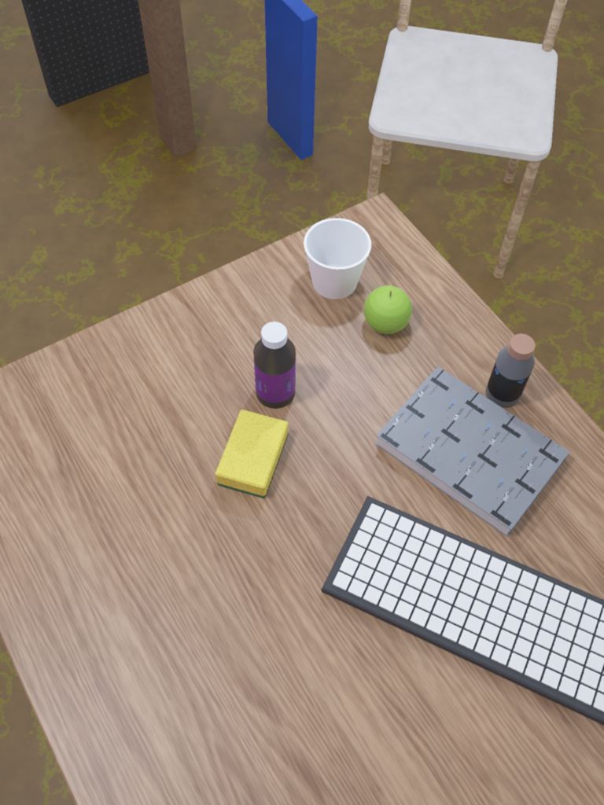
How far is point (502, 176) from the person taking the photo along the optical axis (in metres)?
2.639

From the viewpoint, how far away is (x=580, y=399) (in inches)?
87.41

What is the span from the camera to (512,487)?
1.037 metres

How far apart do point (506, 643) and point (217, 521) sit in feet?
1.174

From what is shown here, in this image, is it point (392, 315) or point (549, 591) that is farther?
point (392, 315)

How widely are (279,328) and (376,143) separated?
1.239 m

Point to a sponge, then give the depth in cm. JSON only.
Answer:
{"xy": [252, 453], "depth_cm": 104.6}

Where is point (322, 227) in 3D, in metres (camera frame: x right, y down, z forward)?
(0.028, -0.240, 1.184)

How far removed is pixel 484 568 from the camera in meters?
0.991

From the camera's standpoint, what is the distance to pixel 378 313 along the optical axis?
1.138 m

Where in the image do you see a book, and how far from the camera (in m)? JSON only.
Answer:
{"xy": [472, 450], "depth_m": 1.063}

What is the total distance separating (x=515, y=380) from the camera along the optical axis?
106.6 centimetres

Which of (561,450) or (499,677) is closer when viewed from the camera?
(499,677)

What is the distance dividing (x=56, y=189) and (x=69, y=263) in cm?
30.2

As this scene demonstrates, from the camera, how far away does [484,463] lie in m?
1.053

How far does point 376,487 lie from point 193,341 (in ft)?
1.060

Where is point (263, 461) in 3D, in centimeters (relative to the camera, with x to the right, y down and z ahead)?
(-4.6, 7.2, 104.0)

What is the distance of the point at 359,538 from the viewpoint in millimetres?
1005

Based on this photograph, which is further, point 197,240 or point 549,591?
point 197,240
